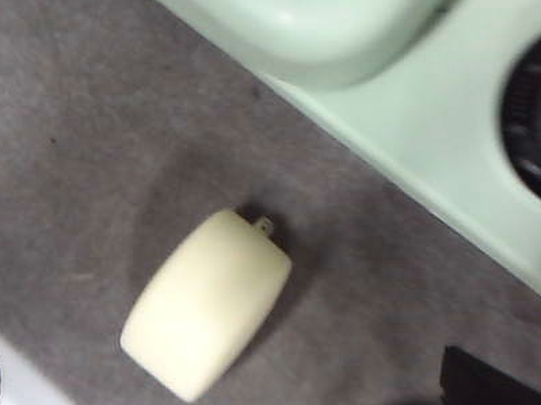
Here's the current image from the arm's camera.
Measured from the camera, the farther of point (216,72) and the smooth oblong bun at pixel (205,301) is point (216,72).
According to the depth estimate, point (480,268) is 8.6 inches from the camera.
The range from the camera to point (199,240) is 7.8 inches.
